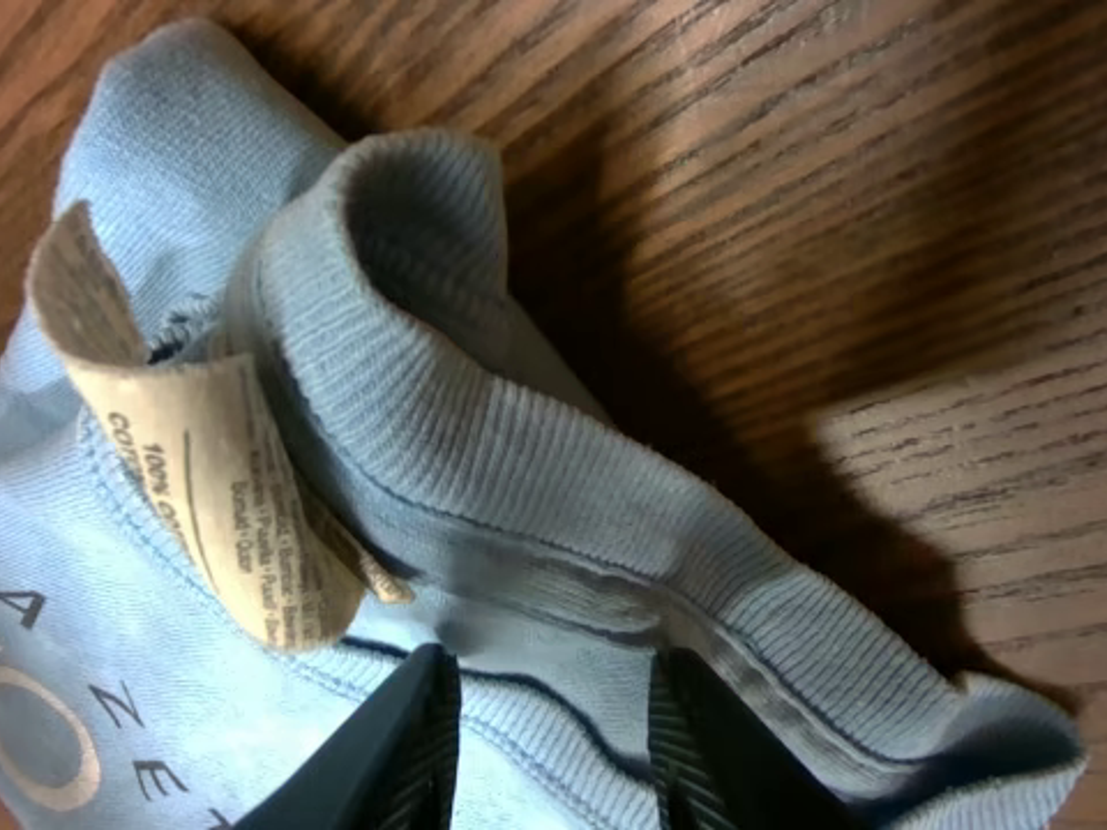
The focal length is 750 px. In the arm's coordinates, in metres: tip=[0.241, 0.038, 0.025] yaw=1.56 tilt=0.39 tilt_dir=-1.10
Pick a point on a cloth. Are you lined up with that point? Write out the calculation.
Cloth: at (134, 722)
Spot straight below the gripper: (577, 621)
Offset right in the picture ≈ -0.086 m
Offset up in the picture ≈ -0.051 m
Picture right, in the arm's axes = (cos(yaw), sin(yaw)) = (cos(1.56), sin(1.56)) = (0.011, 1.000)
Picture up, in the arm's axes = (-sin(yaw), cos(yaw)) = (-1.000, 0.011)
Move = offset right · picture right + offset up · picture up = -0.086 · (0.011, 1.000) + (-0.051) · (-1.000, 0.011) = (0.050, -0.087) m
Target = tip + move = (0.241, 0.038) + (0.050, -0.087) = (0.291, -0.049) m
Length of the move = √(0.050² + (-0.087)²) = 0.100 m
Lined up (within 0.02 m)? 0.100 ≥ 0.02, so no
